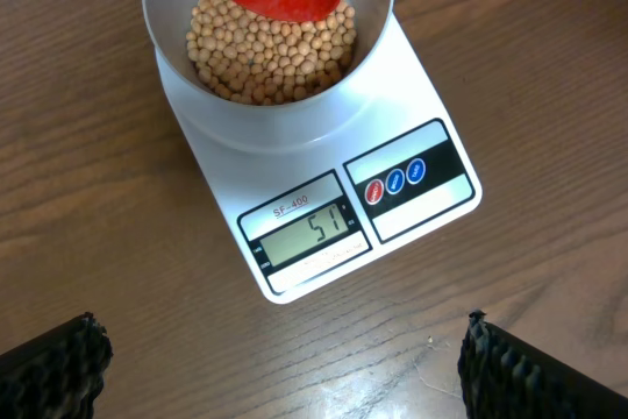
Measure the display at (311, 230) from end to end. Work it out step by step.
Real span ≈ 5.1 cm
Endpoints: (266, 253), (342, 216)
Apparent span = √((342 - 266)² + (253 - 216)²) = 85 px
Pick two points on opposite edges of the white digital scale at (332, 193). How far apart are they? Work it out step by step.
Real span ≈ 15.0 cm
Endpoints: (209, 184), (428, 79)
Apparent span = √((428 - 209)² + (184 - 79)²) = 243 px
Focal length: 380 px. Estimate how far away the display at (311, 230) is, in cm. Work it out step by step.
Depth = focal length · real span / apparent span = 380 · 5.1 / 85 = 22.8 cm
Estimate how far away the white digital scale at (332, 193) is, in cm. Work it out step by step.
Depth = focal length · real span / apparent span = 380 · 15.0 / 243 = 23.5 cm
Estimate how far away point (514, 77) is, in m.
0.254
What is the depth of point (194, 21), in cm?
20.9
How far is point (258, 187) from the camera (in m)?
0.230
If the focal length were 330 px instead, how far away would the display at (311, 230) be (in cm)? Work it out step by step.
Depth = focal length · real span / apparent span = 330 · 5.1 / 85 = 19.8 cm
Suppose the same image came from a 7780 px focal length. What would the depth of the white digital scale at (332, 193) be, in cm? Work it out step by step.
Depth = focal length · real span / apparent span = 7780 · 15.0 / 243 = 480.2 cm
